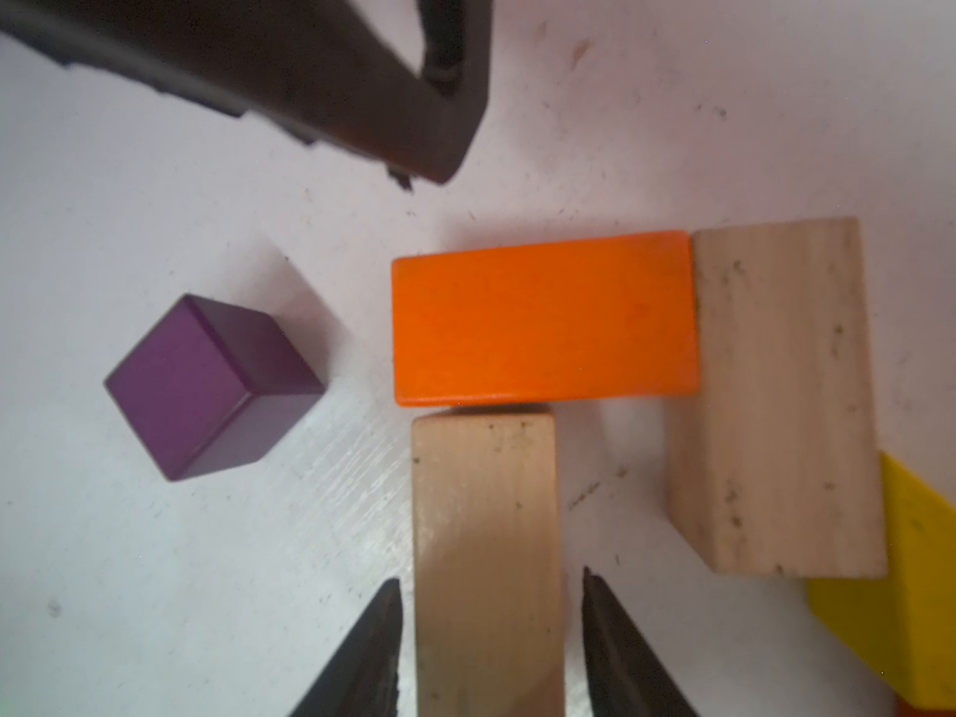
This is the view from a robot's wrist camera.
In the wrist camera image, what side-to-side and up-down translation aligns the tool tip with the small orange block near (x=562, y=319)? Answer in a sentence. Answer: The alignment correction needed for the small orange block near (x=562, y=319) in the gripper's own frame is 0.5 inches right and 2.3 inches up.
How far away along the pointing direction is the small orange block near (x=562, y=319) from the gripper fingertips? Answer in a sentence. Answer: To be level with the small orange block near (x=562, y=319), the gripper must still advance 0.6 inches.
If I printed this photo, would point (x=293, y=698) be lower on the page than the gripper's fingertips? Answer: Yes.
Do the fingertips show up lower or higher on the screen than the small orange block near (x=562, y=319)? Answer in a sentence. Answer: In the frame, the fingertips appear lower than the small orange block near (x=562, y=319).
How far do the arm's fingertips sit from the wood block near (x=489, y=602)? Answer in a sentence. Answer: The wood block near (x=489, y=602) sits 0.7 inches from the gripper's fingertips.
